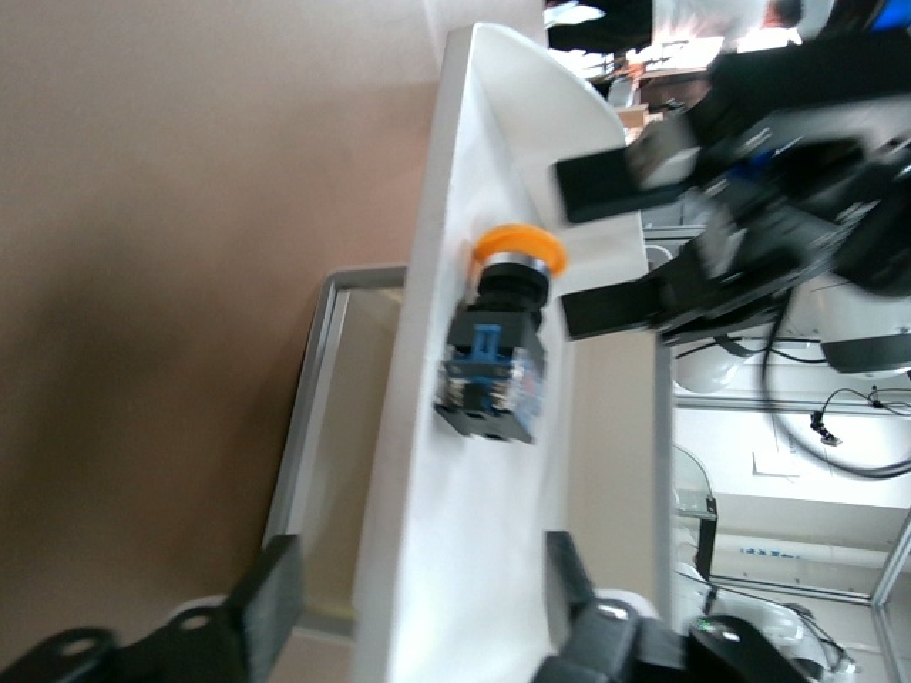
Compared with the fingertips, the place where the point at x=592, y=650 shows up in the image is lower.
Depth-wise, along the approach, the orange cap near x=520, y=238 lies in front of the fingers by 7.3 centimeters.
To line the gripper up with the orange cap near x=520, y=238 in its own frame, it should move 3.5 centimeters right and 10.1 centimeters up.
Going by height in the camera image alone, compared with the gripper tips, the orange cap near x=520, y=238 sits higher.
